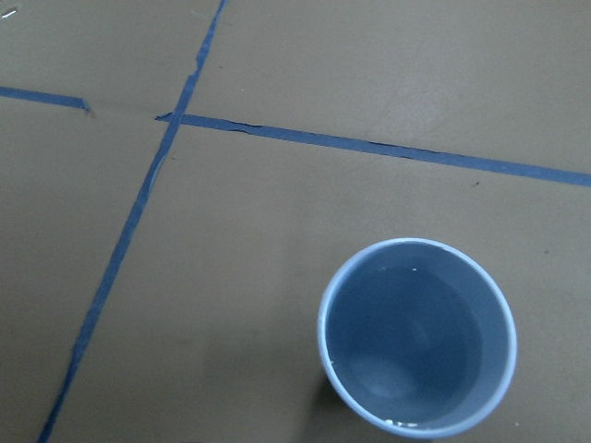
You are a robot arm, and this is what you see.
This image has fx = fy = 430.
**Estimate how far point (215, 343) lies from point (72, 271) in the physical scene. Reply in plain English.**
Going straight from point (72, 271) to point (215, 343) covers 120 mm.

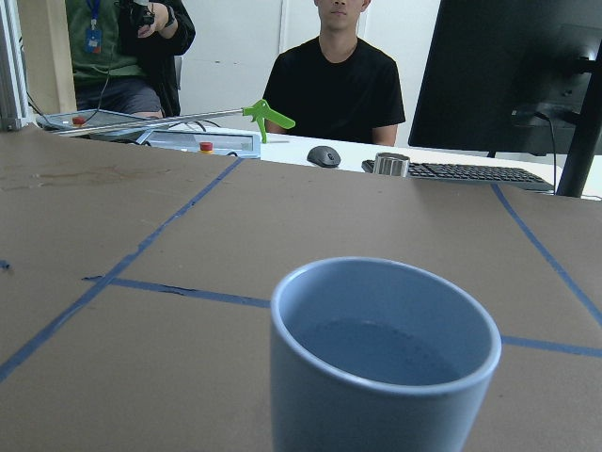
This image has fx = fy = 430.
**Estimate how far point (170, 333) lies from point (386, 189) in the physical scene. Reply in plain English.**
Going straight from point (386, 189) to point (170, 333) covers 414 mm.

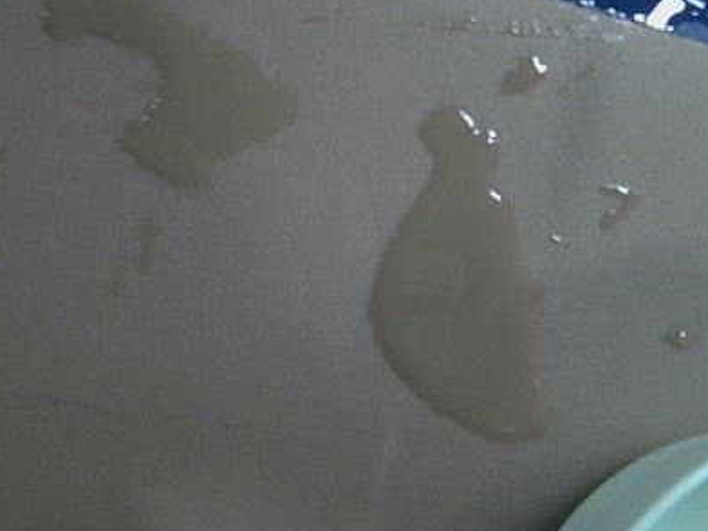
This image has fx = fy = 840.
**Estimate how far point (250, 206) lies from point (158, 199) in the physical scene. Reply in plain English.**
Going straight from point (158, 199) to point (250, 206) covers 18 mm.

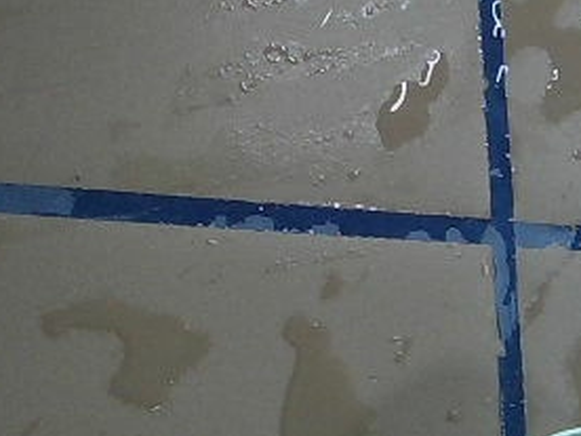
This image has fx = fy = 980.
**Estimate how far point (342, 401) lies from point (510, 199) in the physical scene. Reply in plain English.**
Going straight from point (510, 199) to point (342, 401) covers 104 mm.

